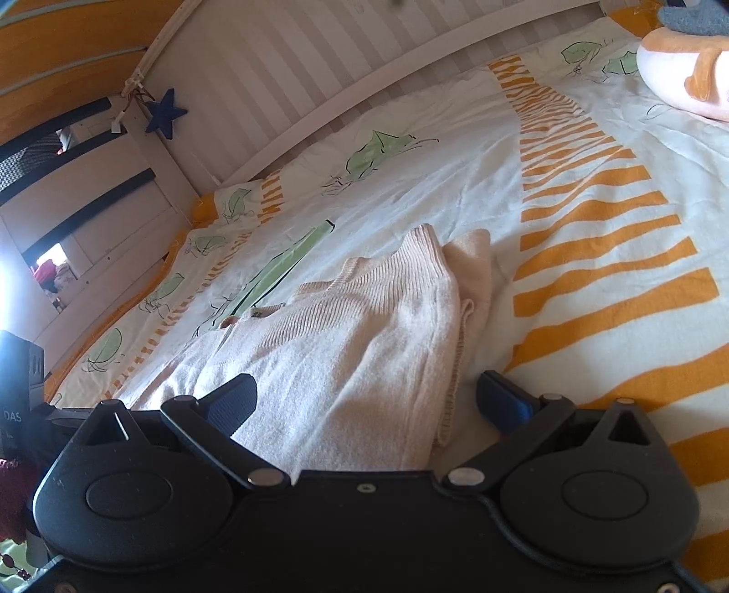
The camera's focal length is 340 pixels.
lens-to-white slatted bed rail @ 342,64 distance	37.5 inches
the blue star @ 166,112 distance from lens	45.5 inches
nearest to cam (the spot at pixel 477,359|the spot at pixel 604,422)	the spot at pixel 604,422
the spot at pixel 541,278 depth (from camera)	5.8 inches
the spot at pixel 615,251 distance from viewpoint	5.0 inches
